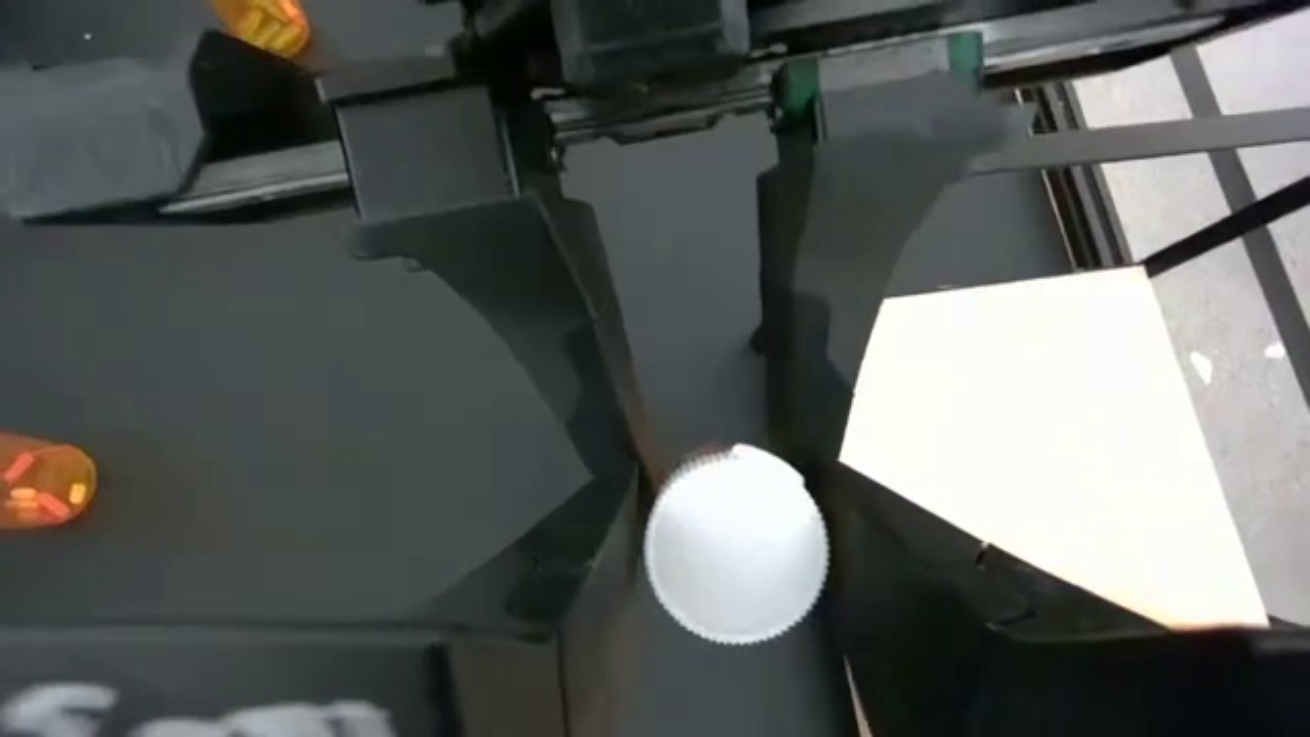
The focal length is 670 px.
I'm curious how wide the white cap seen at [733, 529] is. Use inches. About 1.0 in
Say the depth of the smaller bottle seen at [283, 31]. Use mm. About 366 mm
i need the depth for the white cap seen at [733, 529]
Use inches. About 3.7 in
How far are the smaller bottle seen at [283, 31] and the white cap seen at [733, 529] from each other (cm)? About 40.8 cm
